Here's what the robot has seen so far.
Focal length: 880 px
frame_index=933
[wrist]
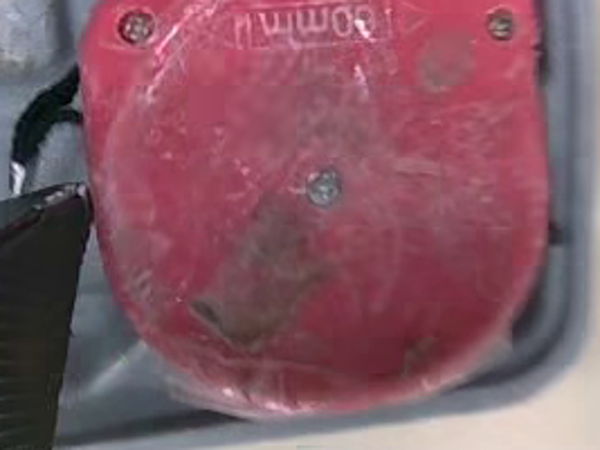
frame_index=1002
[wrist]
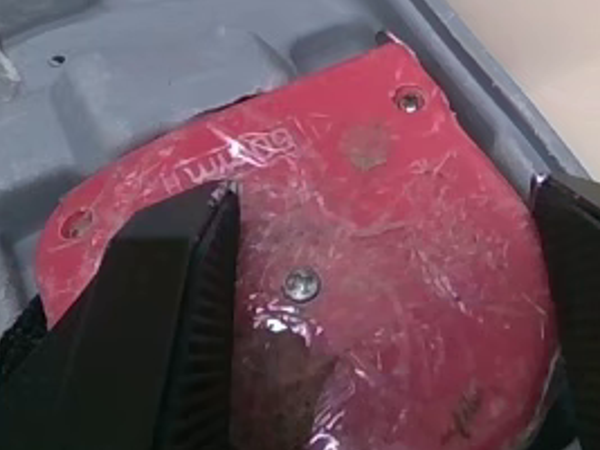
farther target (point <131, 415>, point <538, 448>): point <538, 448>
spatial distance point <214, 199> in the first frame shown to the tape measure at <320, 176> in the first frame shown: 1.3cm
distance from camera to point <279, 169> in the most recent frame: 11.4cm
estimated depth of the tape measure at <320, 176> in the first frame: 11.0cm
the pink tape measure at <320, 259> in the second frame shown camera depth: 10.7cm
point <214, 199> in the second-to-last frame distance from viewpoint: 11.0cm
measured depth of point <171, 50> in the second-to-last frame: 10.8cm
